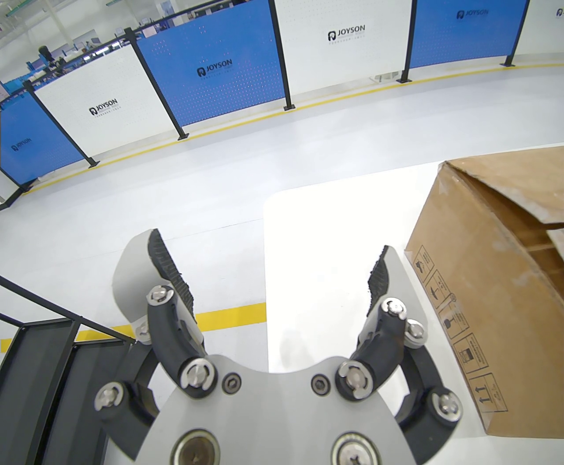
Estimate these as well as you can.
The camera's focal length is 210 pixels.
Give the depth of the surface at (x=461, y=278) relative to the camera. 20 cm.
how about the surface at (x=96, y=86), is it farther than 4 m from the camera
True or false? False.
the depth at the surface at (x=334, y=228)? 40 cm.
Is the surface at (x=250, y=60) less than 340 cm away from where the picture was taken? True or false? True.
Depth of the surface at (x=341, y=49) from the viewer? 219 cm.
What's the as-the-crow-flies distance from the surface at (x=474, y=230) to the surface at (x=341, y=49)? 293 cm.
